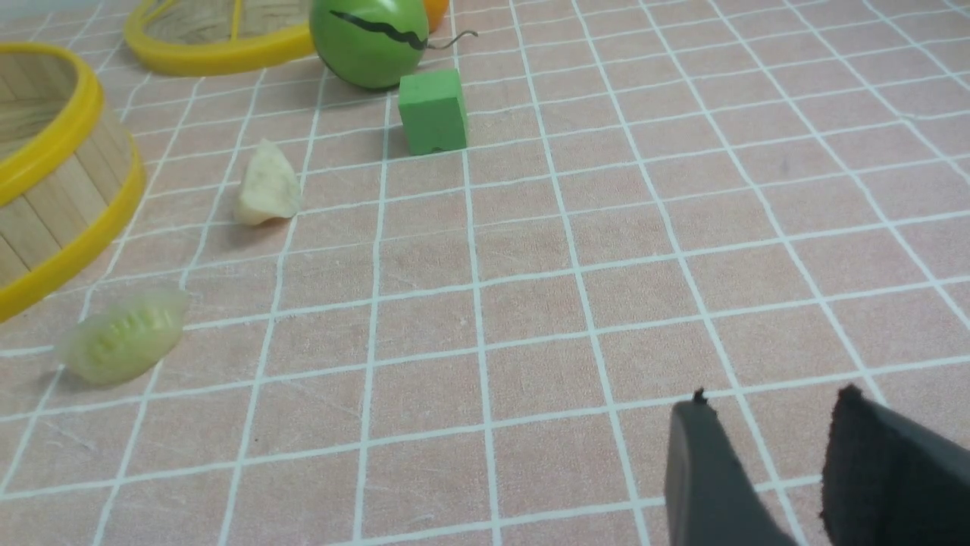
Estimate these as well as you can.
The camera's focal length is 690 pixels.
If the picture loses rows of pixels from its bottom, does the cream dumpling located at 266,186 outlast the greenish dumpling located at 122,334?
Answer:
yes
Which half of the photo could you skip when looking for the cream dumpling located at 266,186, left or right?
Answer:
right
